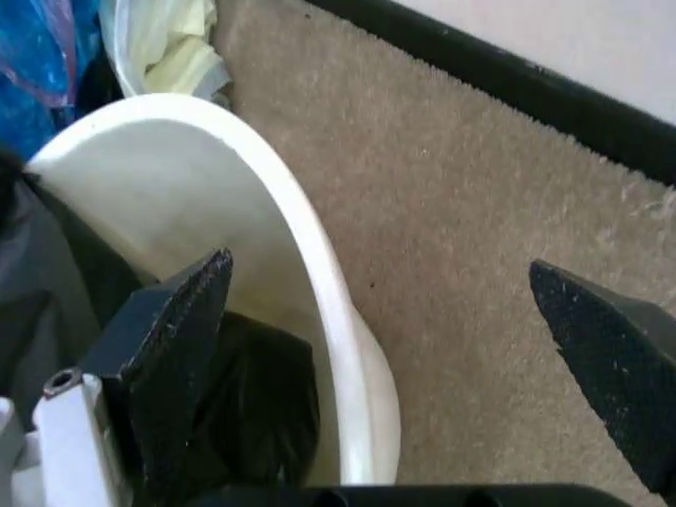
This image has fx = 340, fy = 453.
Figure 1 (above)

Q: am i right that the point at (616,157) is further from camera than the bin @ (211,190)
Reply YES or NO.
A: YES
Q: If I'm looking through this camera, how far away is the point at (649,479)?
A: about 7.7 cm
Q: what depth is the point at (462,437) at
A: about 33.1 cm
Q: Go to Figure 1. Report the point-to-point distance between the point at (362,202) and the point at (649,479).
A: about 35.5 cm
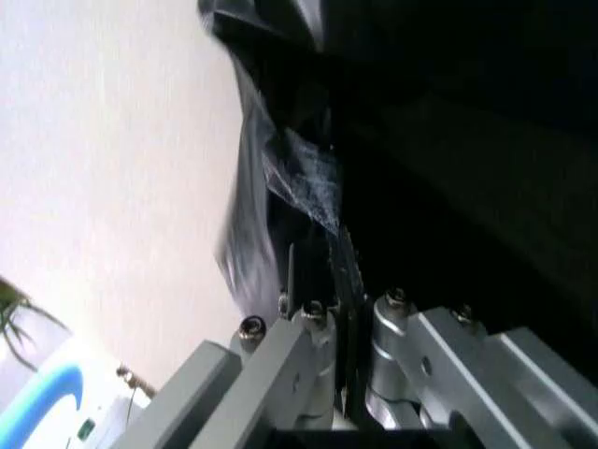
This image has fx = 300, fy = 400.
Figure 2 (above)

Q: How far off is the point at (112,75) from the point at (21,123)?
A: about 14.1 cm
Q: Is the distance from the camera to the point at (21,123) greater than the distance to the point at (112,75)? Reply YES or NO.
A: YES
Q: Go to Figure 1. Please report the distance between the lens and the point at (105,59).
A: about 51.7 cm
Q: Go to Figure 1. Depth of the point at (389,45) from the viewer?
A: about 45.1 cm
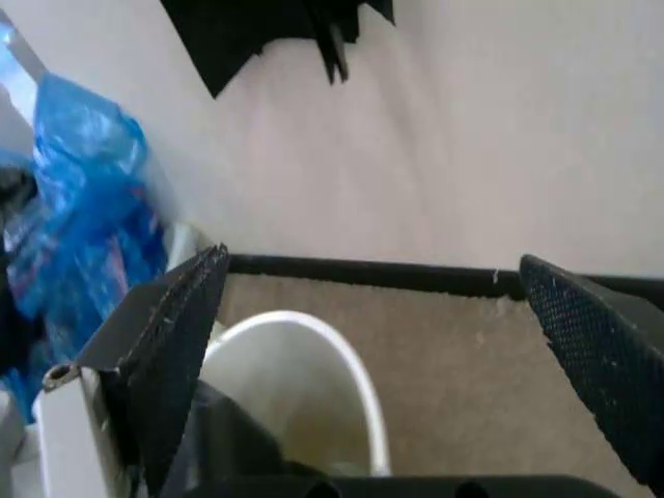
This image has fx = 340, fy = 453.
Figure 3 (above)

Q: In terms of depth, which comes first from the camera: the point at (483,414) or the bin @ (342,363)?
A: the bin @ (342,363)
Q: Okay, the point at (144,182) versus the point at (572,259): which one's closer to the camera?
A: the point at (572,259)
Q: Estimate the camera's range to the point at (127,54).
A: about 55.3 cm
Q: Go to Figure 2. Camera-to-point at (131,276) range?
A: about 38.8 cm
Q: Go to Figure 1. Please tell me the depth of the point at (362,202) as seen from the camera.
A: about 41.9 cm
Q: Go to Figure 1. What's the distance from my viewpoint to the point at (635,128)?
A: about 30.5 cm
